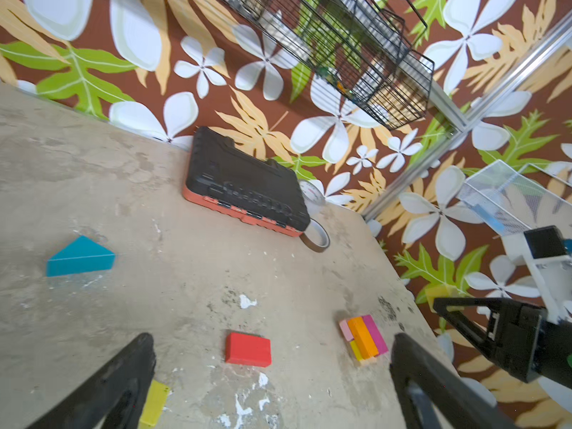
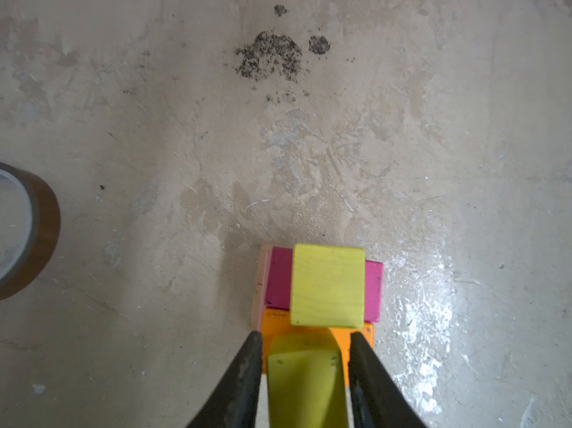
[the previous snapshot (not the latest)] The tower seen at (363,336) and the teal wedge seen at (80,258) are 41 centimetres apart.
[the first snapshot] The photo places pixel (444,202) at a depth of 76 centimetres.
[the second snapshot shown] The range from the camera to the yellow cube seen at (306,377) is 8 centimetres.
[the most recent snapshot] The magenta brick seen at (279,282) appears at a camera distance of 13 centimetres.
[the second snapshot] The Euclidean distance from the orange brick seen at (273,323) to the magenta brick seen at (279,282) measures 2 centimetres.
